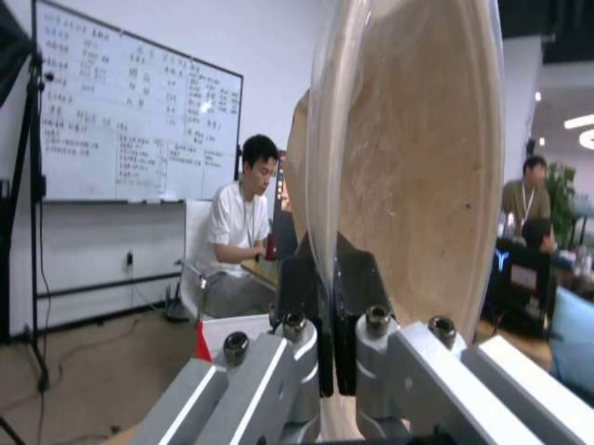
* **front-most of point (70, 266), point (245, 238):** point (245, 238)
* **distance from camera to point (502, 286):** 1.24 m
* **nearest pick (point (122, 273), point (93, 182)):** point (93, 182)
* **depth reading for point (83, 253):** 2.08 m
